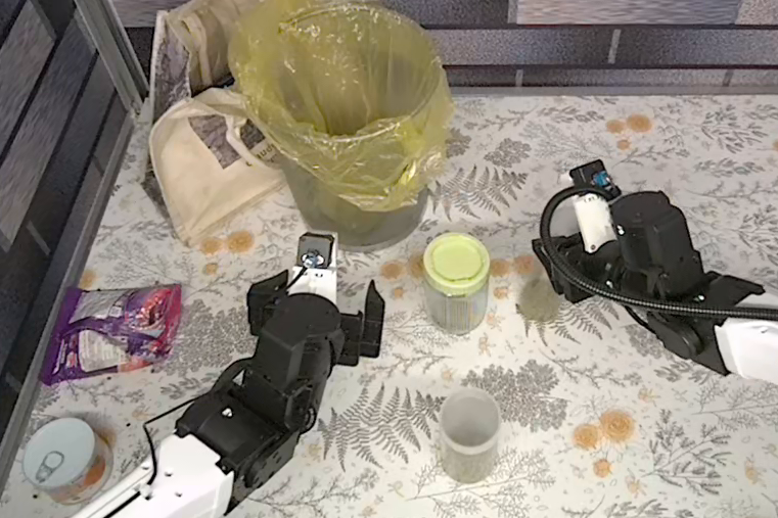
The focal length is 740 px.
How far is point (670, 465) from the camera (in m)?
0.85
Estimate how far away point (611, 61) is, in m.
1.24
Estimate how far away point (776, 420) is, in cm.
88.9
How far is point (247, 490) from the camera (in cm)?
60.7
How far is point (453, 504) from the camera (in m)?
0.83
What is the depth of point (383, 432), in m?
0.88
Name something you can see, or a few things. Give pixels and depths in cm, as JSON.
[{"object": "glass jar with green lid", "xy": [459, 265], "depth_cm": 87.3}, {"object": "short frosted plastic cup", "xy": [469, 417], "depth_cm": 76.6}, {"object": "yellow plastic bin liner", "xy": [342, 85], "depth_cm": 102.2}, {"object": "grey mesh waste bin", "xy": [344, 223], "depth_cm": 104.2}]
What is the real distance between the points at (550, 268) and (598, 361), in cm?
20.4
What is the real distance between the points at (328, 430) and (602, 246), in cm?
39.4
